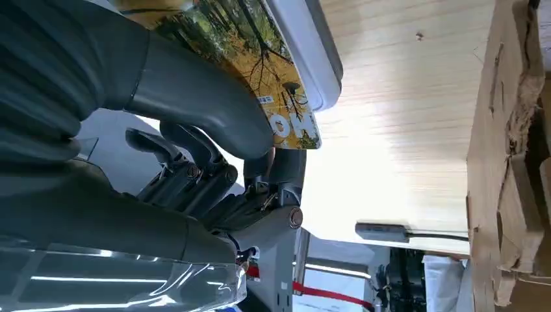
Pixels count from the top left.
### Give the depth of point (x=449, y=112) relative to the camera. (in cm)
16.5 centimetres

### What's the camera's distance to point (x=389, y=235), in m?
0.407 metres

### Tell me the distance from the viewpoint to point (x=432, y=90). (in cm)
15.0 centimetres

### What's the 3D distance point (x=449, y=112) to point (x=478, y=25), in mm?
62 millimetres

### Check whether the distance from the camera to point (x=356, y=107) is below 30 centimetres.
Yes

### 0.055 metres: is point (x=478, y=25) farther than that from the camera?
Yes

